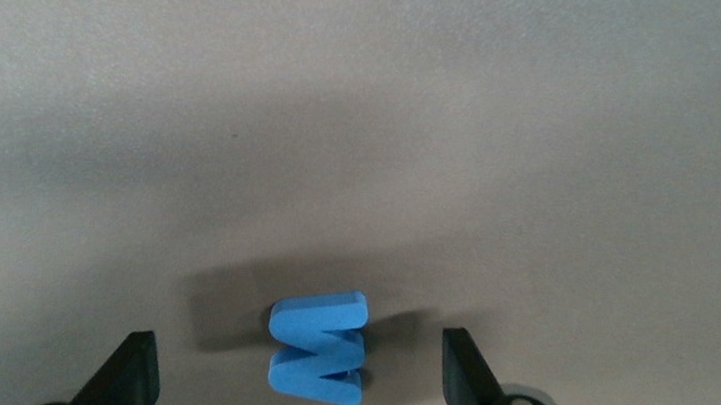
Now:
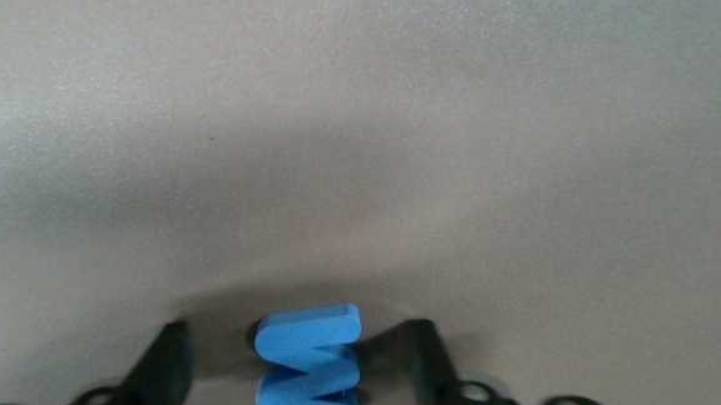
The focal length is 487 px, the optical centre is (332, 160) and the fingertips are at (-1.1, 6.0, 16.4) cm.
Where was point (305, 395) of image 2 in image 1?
[313, 374]
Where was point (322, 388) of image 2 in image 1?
[329, 367]
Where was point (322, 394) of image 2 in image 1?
[329, 373]
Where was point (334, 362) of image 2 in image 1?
[341, 345]
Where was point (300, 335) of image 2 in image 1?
[311, 320]
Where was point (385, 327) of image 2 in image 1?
[390, 313]
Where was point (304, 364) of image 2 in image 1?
[313, 345]
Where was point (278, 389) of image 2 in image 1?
[289, 367]
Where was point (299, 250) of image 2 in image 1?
[302, 225]
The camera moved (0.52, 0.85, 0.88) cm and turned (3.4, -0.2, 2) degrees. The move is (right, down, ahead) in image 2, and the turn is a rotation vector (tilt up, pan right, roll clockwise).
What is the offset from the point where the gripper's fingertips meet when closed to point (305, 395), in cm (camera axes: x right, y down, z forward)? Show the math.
Match in image 1: (313, 374)
Lens distortion: small
Corrected for the turn = (313, 374) rotated by (-3.4, 0.2, -2) degrees = (322, 410)
Disparity in x = 322 - 305 = 17 px
Pixels from centre = 322 - 332 = -10 px
Depth = (focal length × move right - pixels from centre × move ahead) / disparity = (487 × 0.52 - (-10) × 0.88) / 17 = (253.24 - (-8.8)) / 17 = 262.04 / 17 = 15.4 cm
Right of the camera = (x - centre x) × depth / focal length = (305 - 332) × 15.4 / 487 = -0.9 cm
Down from the camera = (y - centre y) × depth / focal length = (395 - 160) × 15.4 / 487 = 7.4 cm
Offset = (right, down, depth) - fingertips = (-0.9, 7.4, 15.4) - (-1.1, 6.0, 16.4) = (0.2, 1.4, -1.0) cm
If I closed now, would that point be between the fingertips? maybe
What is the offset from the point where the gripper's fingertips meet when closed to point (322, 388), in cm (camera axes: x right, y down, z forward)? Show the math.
Match in image 1: (329, 367)
Lens distortion: small
Corrected for the turn = (329, 367) rotated by (-3.4, 0.2, -2) degrees = (339, 402)
Disparity in x = 339 - 322 = 17 px
Pixels from centre = 339 - 332 = 7 px
Depth = (focal length × move right - pixels from centre × move ahead) / disparity = (487 × 0.52 - 7 × 0.88) / 17 = (253.24 - 6.16) / 17 = 247.08 / 17 = 14.5 cm
Right of the camera = (x - centre x) × depth / focal length = (322 - 332) × 14.5 / 487 = -0.3 cm
Down from the camera = (y - centre y) × depth / focal length = (388 - 160) × 14.5 / 487 = 6.8 cm
Offset = (right, down, depth) - fingertips = (-0.3, 6.8, 14.5) - (-1.1, 6.0, 16.4) = (0.8, 0.8, -1.9) cm
If I closed now, would that point be between the fingertips? yes
